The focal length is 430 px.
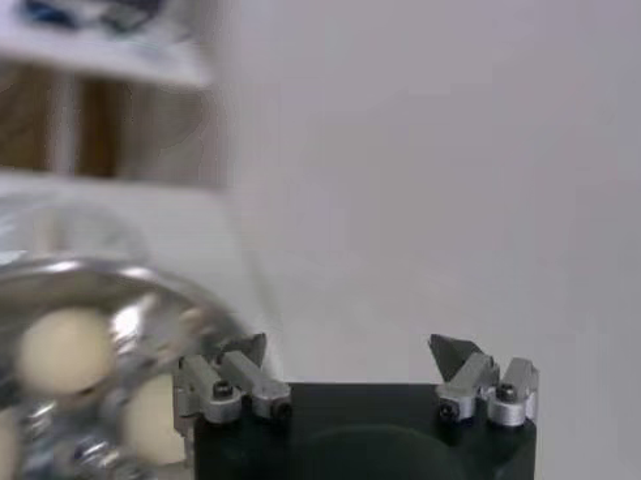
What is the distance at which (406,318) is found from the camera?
0.469m

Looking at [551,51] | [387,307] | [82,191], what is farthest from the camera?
[82,191]

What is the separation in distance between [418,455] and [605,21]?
0.325m

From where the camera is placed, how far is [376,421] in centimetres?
14.1

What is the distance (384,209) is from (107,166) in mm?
1352

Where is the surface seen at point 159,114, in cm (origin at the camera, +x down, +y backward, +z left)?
(-33.1, -114.8, 42.1)

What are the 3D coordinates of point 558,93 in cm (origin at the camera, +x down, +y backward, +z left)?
(-11.0, -32.0, -17.8)

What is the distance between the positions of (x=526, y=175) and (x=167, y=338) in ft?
1.129

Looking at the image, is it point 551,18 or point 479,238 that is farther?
point 479,238

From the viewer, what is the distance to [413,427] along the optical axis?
0.455 ft

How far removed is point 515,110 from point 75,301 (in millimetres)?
418

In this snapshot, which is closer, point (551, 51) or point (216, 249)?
point (551, 51)

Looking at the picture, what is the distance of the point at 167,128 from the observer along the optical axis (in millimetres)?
1117

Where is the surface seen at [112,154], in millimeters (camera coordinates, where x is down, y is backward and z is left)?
(-290, -1484, 704)

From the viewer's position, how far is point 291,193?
685mm

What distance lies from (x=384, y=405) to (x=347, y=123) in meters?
0.461

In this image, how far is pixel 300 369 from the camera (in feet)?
2.103

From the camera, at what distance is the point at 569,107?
312 mm

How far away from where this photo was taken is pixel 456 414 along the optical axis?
0.469ft

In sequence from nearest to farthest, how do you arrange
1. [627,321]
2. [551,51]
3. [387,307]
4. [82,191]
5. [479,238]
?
[627,321] → [551,51] → [479,238] → [387,307] → [82,191]

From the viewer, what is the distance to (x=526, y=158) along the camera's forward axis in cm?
34.0

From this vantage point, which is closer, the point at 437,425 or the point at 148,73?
the point at 437,425

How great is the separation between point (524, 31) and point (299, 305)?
0.459 m
